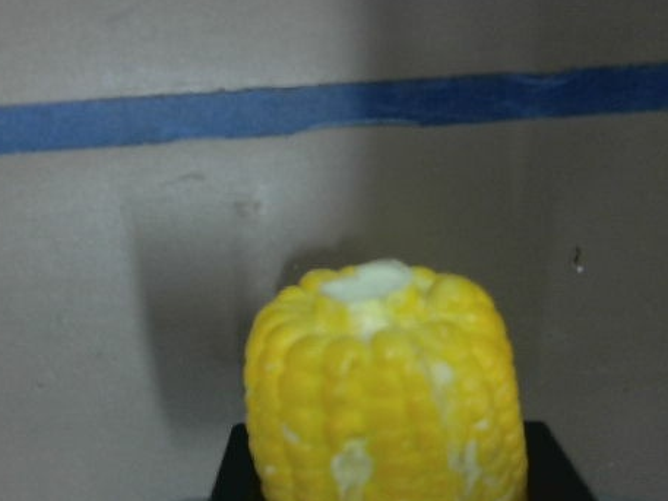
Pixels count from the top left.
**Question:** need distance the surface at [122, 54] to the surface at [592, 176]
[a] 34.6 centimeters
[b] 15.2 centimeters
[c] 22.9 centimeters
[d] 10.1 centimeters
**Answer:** d

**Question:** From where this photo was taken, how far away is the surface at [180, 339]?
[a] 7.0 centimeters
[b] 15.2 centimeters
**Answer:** b

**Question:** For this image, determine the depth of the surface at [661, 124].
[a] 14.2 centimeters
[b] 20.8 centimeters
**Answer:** a

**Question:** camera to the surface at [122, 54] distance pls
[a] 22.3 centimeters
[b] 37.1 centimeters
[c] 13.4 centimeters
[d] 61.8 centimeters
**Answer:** c

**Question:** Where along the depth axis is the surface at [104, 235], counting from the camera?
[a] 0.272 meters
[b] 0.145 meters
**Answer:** b

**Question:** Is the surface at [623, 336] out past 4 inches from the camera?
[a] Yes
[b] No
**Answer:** a

